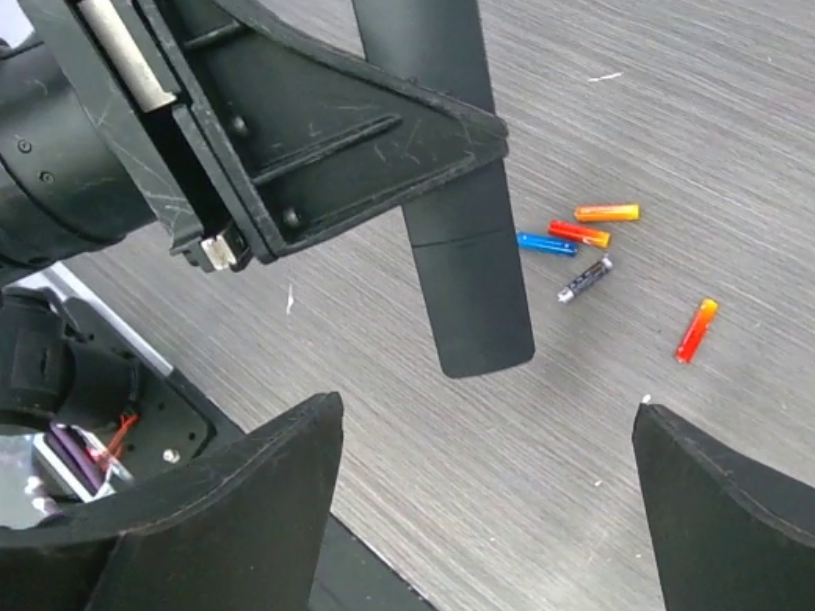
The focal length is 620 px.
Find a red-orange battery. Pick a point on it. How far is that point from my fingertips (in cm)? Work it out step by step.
Where the fingertips would meet: pixel (486, 415), depth ≈ 14.9 cm
Red-orange battery: pixel (702, 318), depth ≈ 38.5 cm
Forward = object depth - fingertip depth = 38.5 - 14.9 = 23.6 cm
Right of the fingertips ≈ 13.2 cm
Down from the fingertips ≈ -3.2 cm
Total distance = √(forward² + right² + down²) = √(23.6² + 13.2² + (-3.2)²) = 27.2 cm
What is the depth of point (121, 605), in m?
0.063
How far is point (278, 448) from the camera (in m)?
0.108
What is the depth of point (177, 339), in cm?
49.5
